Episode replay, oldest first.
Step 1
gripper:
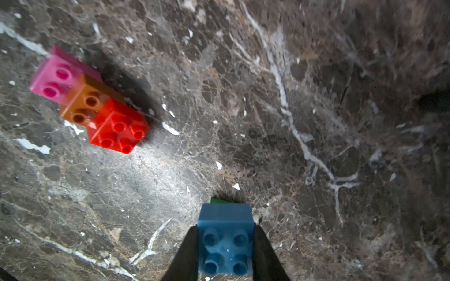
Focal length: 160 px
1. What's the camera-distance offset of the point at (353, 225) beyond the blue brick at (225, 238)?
8.8 cm
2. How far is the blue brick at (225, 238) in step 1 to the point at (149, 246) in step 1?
13.4 cm
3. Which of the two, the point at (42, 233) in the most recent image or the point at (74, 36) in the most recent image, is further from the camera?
The point at (42, 233) in the most recent image
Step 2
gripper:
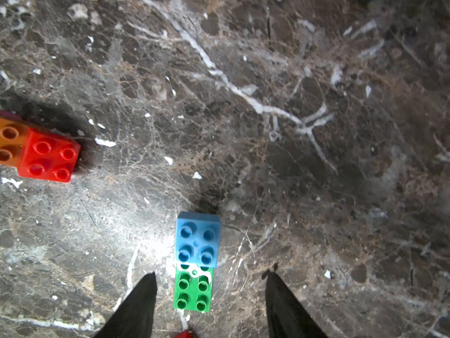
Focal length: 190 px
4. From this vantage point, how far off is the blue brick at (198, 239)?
13.4 cm
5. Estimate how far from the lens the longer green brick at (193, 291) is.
15.1 cm
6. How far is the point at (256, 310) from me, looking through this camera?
18.3 cm
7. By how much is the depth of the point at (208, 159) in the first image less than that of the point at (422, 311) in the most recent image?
3.9 cm
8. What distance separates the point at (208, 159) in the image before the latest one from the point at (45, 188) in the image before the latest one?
17.0 cm
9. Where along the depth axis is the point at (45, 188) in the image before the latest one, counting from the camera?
16.2 cm
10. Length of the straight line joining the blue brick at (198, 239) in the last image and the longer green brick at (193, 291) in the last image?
4.9 cm
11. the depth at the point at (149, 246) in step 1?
17.5 cm
